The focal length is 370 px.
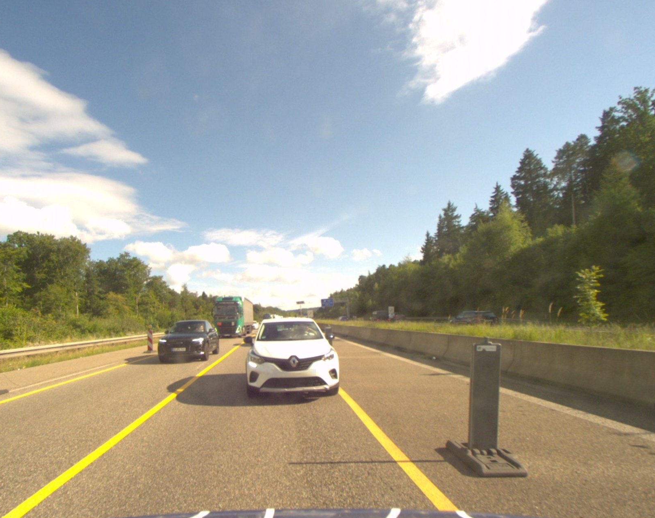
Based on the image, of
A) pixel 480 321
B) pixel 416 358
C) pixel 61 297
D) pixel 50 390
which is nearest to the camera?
pixel 50 390

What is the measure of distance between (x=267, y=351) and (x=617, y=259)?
37.1 m

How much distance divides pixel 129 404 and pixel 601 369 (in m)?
8.91

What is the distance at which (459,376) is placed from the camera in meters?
9.74

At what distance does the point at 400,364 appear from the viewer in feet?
40.2

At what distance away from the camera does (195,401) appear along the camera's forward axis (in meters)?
7.04

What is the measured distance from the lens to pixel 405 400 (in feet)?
23.3

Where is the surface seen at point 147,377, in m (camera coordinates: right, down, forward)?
(-5.59, 3.61, 10.36)

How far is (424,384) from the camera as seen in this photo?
868cm

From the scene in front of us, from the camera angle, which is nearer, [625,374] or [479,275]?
[625,374]

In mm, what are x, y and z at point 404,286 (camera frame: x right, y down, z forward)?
(15067, 6093, 79896)

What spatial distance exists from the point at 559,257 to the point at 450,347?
3433 cm

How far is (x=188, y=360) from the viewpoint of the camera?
48.0 feet

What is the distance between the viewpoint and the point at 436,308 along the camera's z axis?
67.2 m

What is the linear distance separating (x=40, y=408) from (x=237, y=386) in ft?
14.0

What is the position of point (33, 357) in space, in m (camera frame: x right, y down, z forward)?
(-12.53, 4.07, 13.64)

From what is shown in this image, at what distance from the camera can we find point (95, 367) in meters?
12.7

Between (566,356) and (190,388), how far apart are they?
8.23 m

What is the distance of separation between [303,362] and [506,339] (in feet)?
20.3

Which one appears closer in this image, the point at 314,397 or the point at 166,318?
the point at 314,397

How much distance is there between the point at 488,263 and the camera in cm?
5099

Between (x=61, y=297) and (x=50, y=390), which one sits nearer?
(x=50, y=390)

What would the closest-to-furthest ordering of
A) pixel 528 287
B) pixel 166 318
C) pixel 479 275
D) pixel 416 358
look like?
1. pixel 416 358
2. pixel 528 287
3. pixel 479 275
4. pixel 166 318
